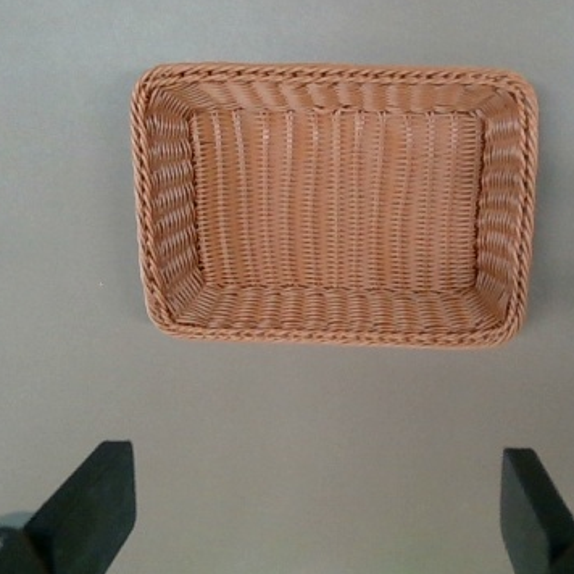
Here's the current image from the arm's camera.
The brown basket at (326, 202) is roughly 242 millimetres across.
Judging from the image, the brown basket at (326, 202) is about 344 millimetres long.
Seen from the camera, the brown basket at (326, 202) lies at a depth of 601 millimetres.
